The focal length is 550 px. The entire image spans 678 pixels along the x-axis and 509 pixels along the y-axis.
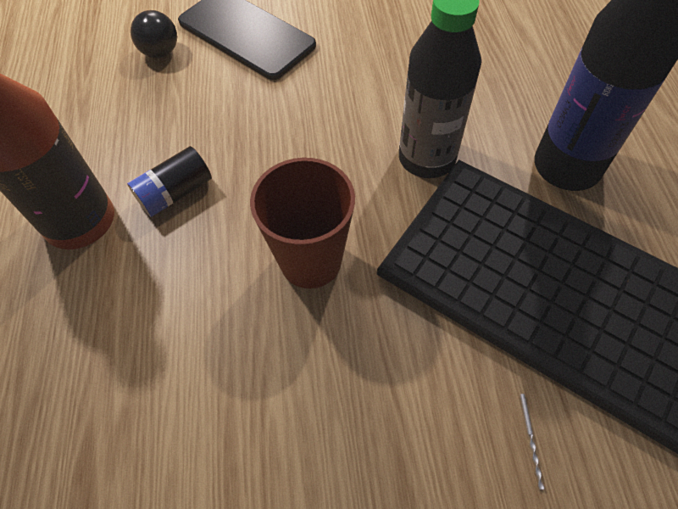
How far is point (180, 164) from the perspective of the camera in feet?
1.487

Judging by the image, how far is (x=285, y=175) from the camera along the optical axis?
1.281 feet

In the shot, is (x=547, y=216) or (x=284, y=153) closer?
(x=547, y=216)

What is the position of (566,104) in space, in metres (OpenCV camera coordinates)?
(0.173, -0.113, 0.417)

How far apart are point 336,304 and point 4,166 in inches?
9.66

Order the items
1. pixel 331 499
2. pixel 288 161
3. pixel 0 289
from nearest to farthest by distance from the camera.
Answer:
pixel 331 499, pixel 288 161, pixel 0 289

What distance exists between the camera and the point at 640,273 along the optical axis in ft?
1.354

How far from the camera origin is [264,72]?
0.541 metres

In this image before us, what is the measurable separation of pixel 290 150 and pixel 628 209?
296 mm

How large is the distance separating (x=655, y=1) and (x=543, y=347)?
0.229 meters

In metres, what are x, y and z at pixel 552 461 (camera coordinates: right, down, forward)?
(0.142, 0.137, 0.364)

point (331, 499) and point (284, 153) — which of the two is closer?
point (331, 499)

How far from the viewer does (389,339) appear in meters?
0.409

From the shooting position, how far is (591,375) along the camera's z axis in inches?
14.77

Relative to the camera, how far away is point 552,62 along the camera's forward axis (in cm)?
55.0

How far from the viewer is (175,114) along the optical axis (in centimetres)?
52.5

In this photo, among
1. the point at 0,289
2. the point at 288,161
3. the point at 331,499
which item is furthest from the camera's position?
the point at 0,289

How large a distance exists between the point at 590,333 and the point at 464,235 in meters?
0.115

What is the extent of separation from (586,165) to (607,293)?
0.107 m

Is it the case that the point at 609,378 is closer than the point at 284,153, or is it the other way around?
the point at 609,378

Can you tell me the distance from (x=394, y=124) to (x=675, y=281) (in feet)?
0.871

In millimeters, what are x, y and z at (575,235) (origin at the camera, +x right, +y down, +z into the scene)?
(185, -15, 430)

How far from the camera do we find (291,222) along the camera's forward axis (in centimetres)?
43.1
